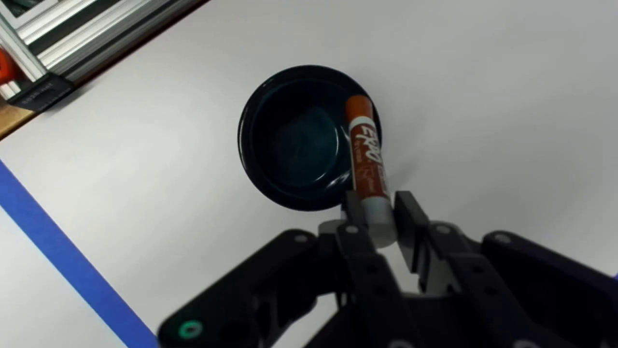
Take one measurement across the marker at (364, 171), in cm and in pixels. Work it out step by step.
Real span ≈ 1.7 cm
Endpoints: (352, 174), (383, 168)
Span in pixels = √((383 − 352)² + (174 − 168)²) = 32 px
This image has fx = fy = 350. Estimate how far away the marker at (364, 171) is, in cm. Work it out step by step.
Depth = focal length × real span / span in pixels = 350 × 1.7 / 32 = 18.6 cm
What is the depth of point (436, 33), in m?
0.364
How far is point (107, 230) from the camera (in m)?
0.318
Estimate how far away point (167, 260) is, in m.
0.328
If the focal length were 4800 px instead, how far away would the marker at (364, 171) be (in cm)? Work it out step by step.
Depth = focal length × real span / span in pixels = 4800 × 1.7 / 32 = 255.0 cm
